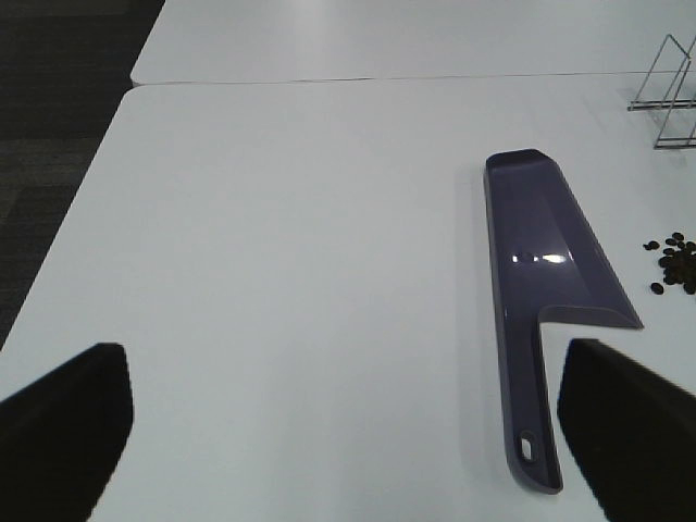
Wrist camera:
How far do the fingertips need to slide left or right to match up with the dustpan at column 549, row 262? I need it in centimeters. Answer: right 17.6 cm
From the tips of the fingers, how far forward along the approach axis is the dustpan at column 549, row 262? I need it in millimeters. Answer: 313 mm
